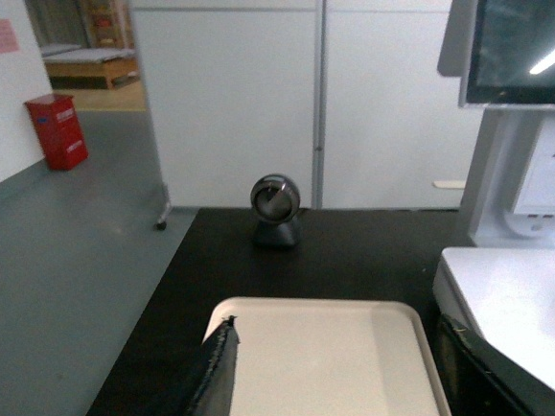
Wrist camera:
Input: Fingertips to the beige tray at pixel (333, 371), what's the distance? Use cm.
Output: 41.4cm.
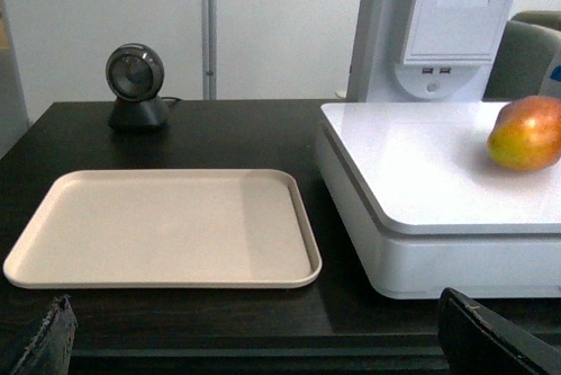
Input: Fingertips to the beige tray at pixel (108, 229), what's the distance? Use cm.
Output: 41.4cm.
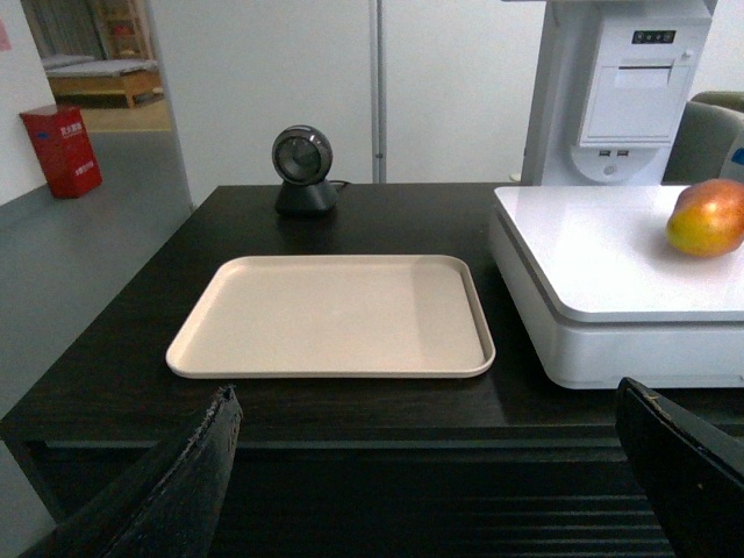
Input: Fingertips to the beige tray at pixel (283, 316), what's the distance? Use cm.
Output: 41.4cm.
